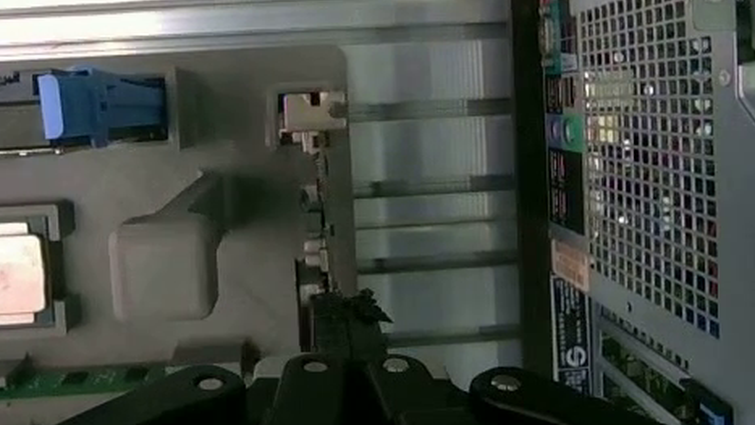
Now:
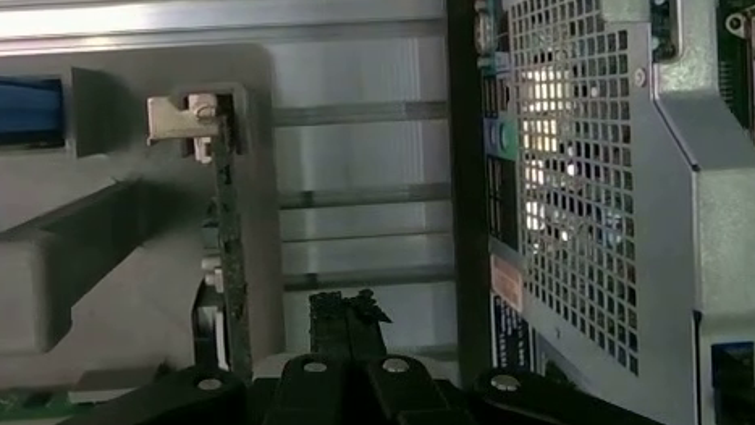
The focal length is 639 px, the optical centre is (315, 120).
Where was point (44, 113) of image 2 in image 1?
[153, 109]
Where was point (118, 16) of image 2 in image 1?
[203, 19]
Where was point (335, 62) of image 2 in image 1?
[405, 62]
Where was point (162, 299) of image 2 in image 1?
[245, 282]
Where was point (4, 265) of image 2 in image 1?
[172, 242]
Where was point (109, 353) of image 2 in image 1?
[196, 332]
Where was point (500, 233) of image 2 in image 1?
[563, 219]
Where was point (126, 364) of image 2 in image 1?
[212, 342]
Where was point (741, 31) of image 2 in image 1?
out of view
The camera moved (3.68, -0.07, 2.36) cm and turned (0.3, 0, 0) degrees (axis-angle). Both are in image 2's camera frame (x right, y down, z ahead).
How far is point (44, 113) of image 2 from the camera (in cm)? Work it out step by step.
Same point in image 1: (153, 109)
Lens distortion: small
Without the rotation = (153, 109) rotated by (-0.3, 0, 0) degrees = (153, 112)
Shift in x = 153 − 44 = 109 px
Pixels from centre = 153 − 315 = -162 px
Depth = (focal length × move right − pixels from centre × move ahead) ÷ shift = (639 × 3.68 − (-162) × 2.36) ÷ 109 = (2351.52 − (-382.32)) ÷ 109 = 2733.84 ÷ 109 = 25.1 cm
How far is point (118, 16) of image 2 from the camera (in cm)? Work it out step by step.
Same point in image 1: (203, 19)
Lens distortion: small
Without the rotation = (203, 19) rotated by (-0.3, 0, 0) degrees = (203, 22)
Shift in x = 203 − 118 = 85 px
Pixels from centre = 203 − 315 = -112 px
Depth = (focal length × move right − pixels from centre × move ahead) ÷ shift = (639 × 3.68 − (-112) × 2.36) ÷ 85 = (2351.52 − (-264.32)) ÷ 85 = 2615.84 ÷ 85 = 30.8 cm
